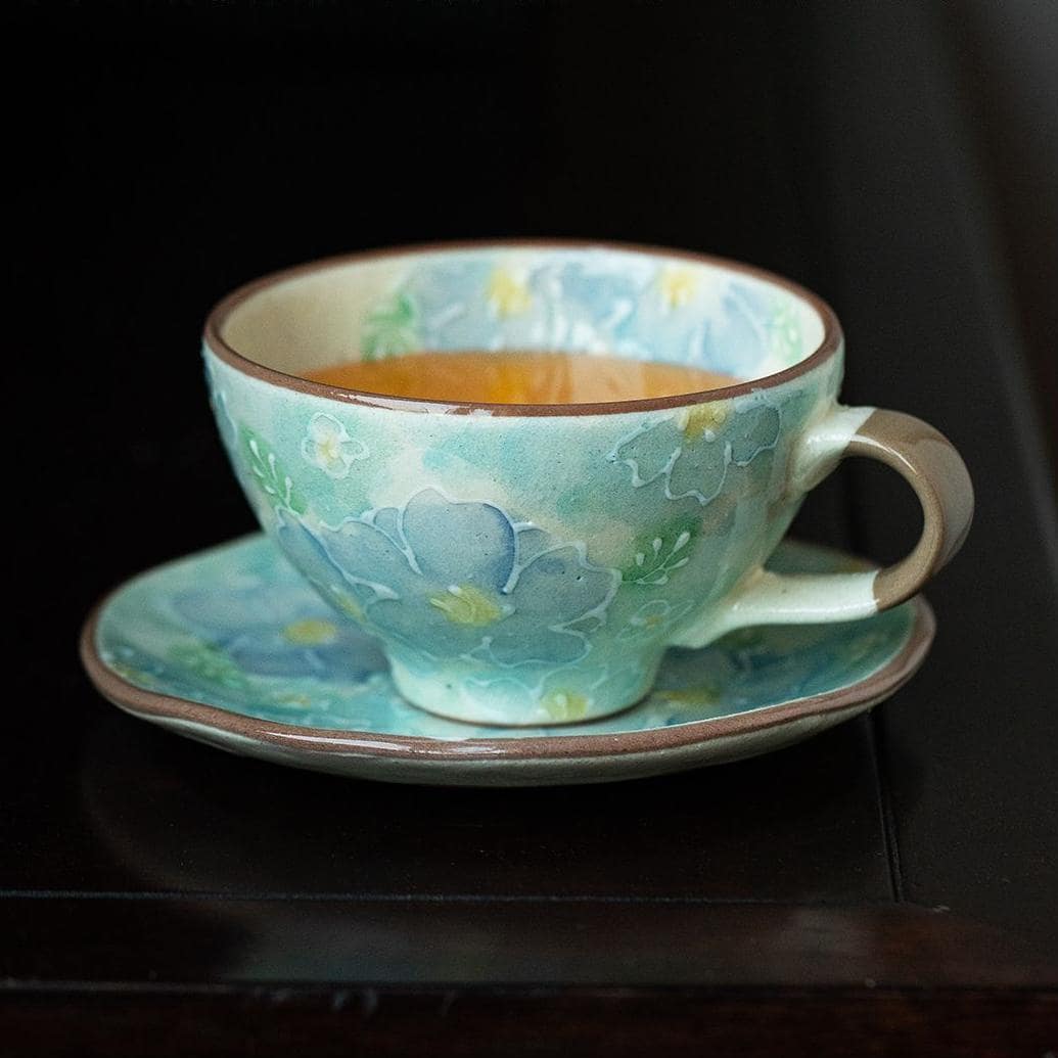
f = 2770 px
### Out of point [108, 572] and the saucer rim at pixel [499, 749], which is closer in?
The saucer rim at pixel [499, 749].

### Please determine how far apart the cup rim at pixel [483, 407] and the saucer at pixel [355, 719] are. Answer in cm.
7.5 centimetres.

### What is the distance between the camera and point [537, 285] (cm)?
55.7 centimetres.

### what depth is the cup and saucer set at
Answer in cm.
44.8 centimetres.

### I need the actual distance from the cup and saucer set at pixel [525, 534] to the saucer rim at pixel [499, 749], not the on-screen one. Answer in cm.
3.5 centimetres.

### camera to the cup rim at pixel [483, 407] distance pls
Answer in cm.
44.1 centimetres.

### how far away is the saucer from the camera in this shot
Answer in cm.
48.9 centimetres.

